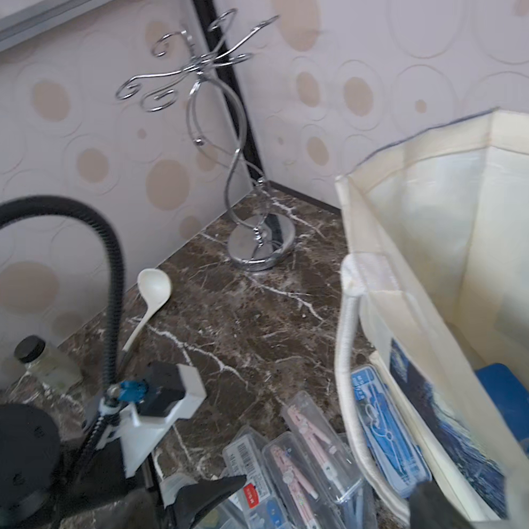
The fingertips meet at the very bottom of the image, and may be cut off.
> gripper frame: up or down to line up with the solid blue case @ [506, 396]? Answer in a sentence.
For pointing at the solid blue case @ [506, 396], the required vertical shift in the end effector's frame is down.
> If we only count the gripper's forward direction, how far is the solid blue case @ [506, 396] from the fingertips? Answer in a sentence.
The solid blue case @ [506, 396] lies ahead of the gripper tips, along the gripper axis, by 25.8 centimeters.
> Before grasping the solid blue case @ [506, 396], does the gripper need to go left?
Nope
